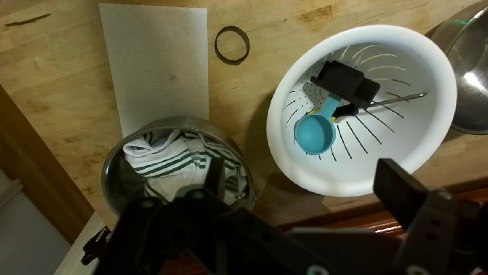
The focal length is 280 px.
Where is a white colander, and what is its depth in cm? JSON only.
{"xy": [415, 156], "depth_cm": 43.6}
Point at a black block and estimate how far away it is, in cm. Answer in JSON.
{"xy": [339, 82], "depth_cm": 44.0}
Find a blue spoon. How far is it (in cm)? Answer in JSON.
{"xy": [315, 134], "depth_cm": 50.6}
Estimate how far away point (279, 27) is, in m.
0.483
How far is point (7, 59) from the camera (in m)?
0.512
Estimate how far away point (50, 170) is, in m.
1.591
